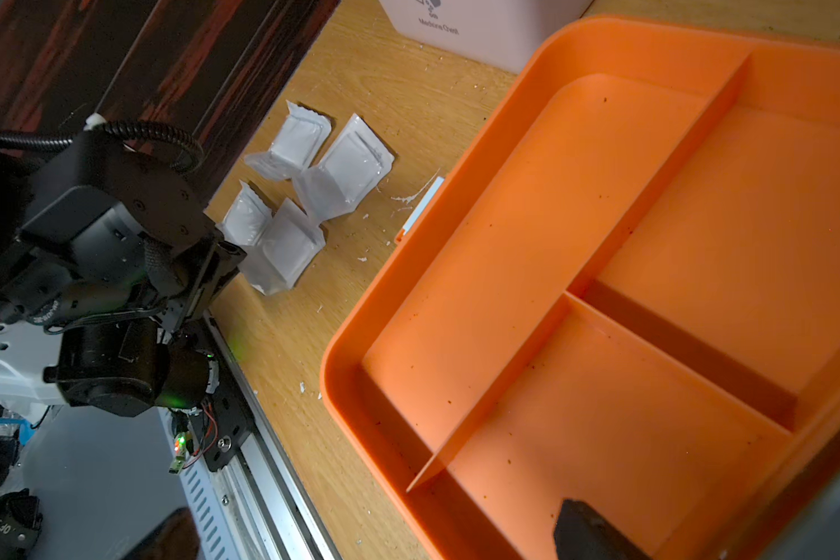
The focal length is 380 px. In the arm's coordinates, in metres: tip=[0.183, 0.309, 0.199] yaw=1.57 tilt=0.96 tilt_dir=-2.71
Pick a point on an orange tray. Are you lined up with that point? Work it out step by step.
Orange tray: at (619, 333)
Spot straight below the gripper: (479, 502)
Offset right in the picture ~ 0.065 m
Offset up in the picture ~ 0.058 m
Picture right, in the arm's axes = (cos(yaw), sin(yaw)) = (cos(1.57), sin(1.57)) = (0.001, 1.000)
Picture up, in the arm's axes = (-sin(yaw), cos(yaw)) = (-1.000, 0.001)
Move = offset right * picture right + offset up * picture up = 0.065 * (0.001, 1.000) + 0.058 * (-1.000, 0.001) = (-0.058, 0.065) m
Goal = tip + move = (0.183, 0.309) + (-0.058, 0.065) = (0.125, 0.374) m
Length of the move = sqrt((-0.058)**2 + 0.065**2) = 0.087 m
Lined up (within 0.02 m)? 0.087 >= 0.02, so no
